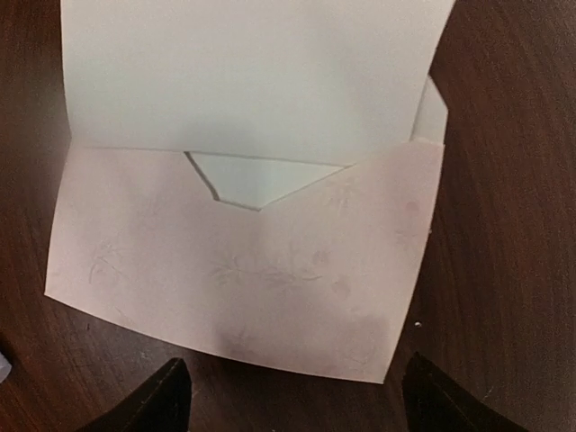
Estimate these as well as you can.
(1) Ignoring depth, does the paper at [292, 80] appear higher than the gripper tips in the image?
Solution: Yes.
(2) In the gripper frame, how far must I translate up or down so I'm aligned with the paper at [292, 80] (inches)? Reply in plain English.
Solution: It's 3.5 inches up.
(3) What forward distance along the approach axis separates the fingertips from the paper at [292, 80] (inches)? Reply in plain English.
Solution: About 1.8 inches along the axis.
